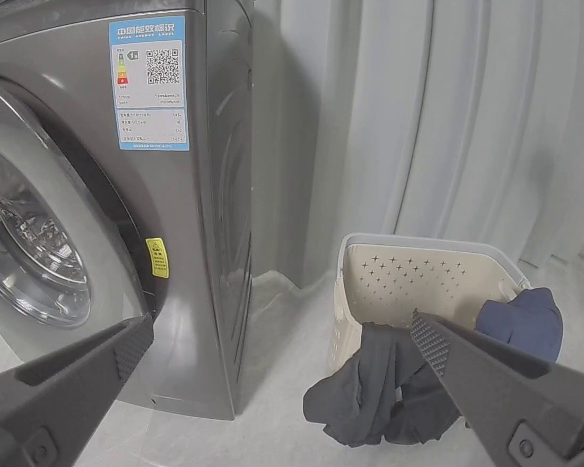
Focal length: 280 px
Point (173, 16) lies at roughly 15.3 cm from the camera.
The distance from the camera to point (336, 201) comes out to 81.2 cm.
The camera's distance to point (521, 63) is greater than its distance to point (66, 72) by 38.9 cm.
The distance between the lens and point (501, 61) is 58.6 cm.
The distance from the camera to point (474, 59) is 53.8 cm.
